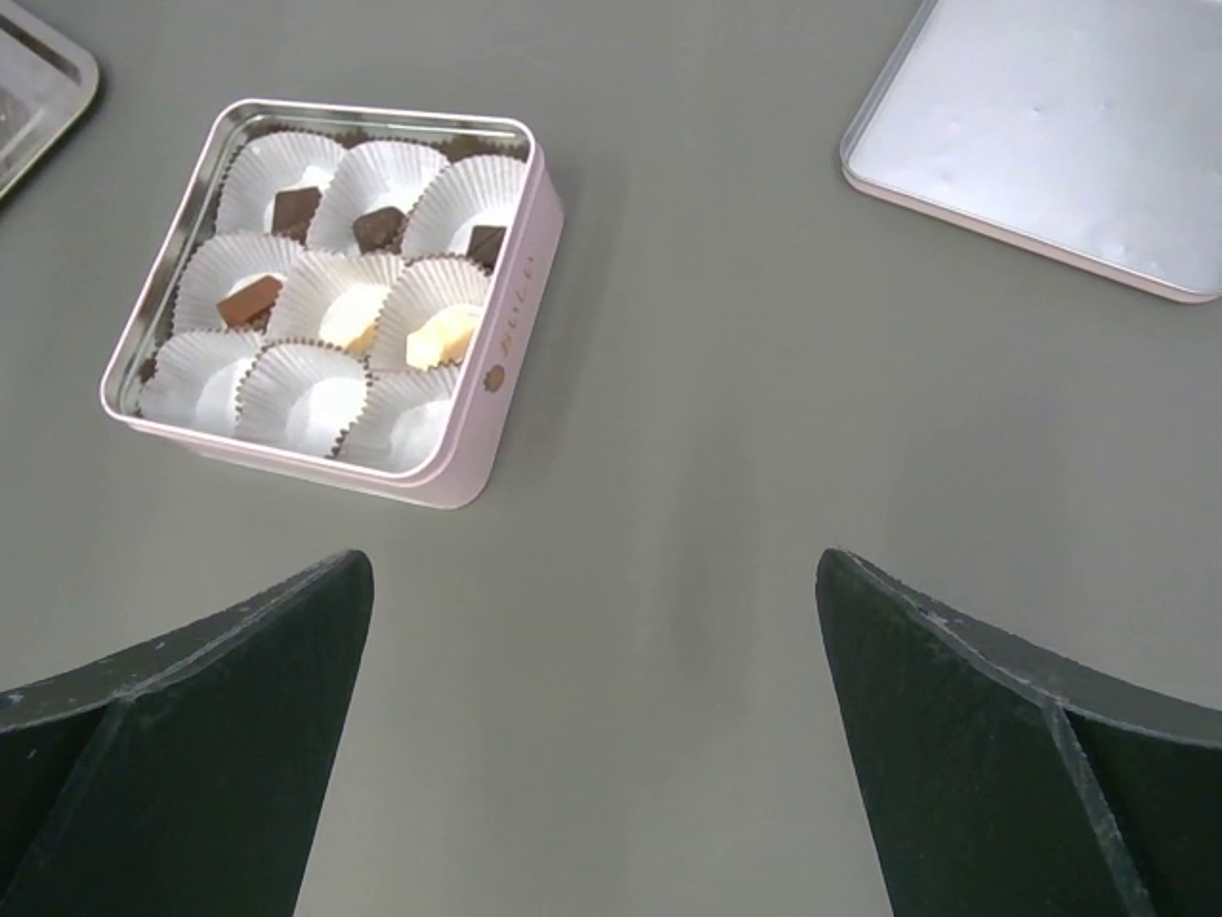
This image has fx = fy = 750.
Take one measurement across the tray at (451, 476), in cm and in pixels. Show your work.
True size ≈ 19.1 cm
Opposite edges: (169, 231), (528, 337)
Size in the image = √((528 − 169)² + (337 − 231)²) = 374 px
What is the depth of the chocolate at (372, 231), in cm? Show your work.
True size ≈ 2.5 cm
Opposite edges: (356, 237), (402, 222)
Size in the image = √((402 − 356)² + (237 − 222)²) = 48 px
Distance = focal length × true size ÷ size in the image = 750 × 2.5 ÷ 48 = 39.1 cm
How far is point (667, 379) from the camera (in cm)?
35.7
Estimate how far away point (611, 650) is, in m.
0.326
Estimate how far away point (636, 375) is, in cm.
36.1
